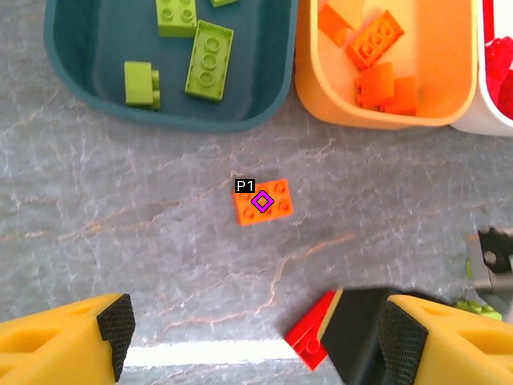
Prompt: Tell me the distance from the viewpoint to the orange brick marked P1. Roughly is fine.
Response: around 273 mm

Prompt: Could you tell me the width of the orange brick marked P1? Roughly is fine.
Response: around 33 mm

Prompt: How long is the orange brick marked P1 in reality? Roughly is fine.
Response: around 50 mm

